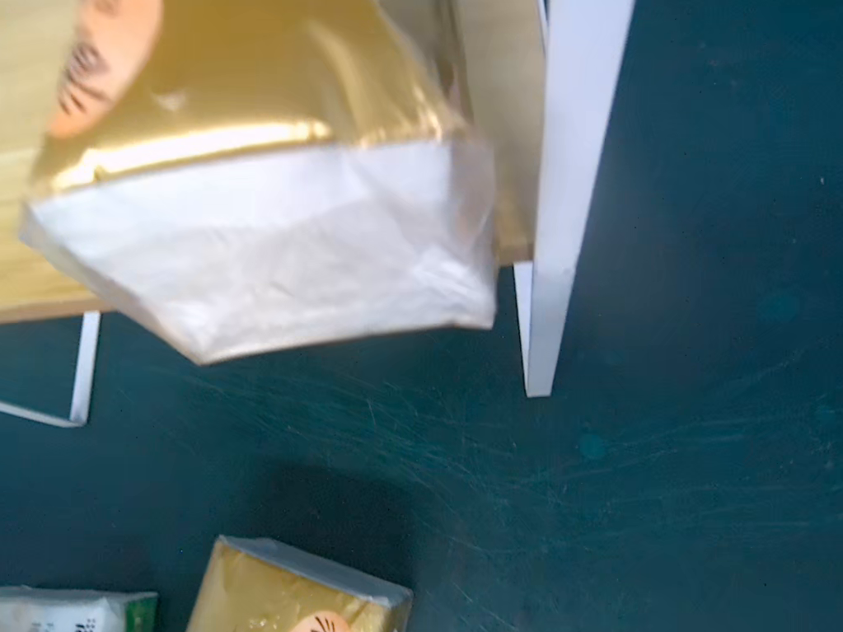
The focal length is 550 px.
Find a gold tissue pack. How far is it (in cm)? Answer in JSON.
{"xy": [259, 194], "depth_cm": 8.9}
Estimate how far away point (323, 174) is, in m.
0.086
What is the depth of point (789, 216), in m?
0.299
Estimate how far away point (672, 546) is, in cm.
26.7
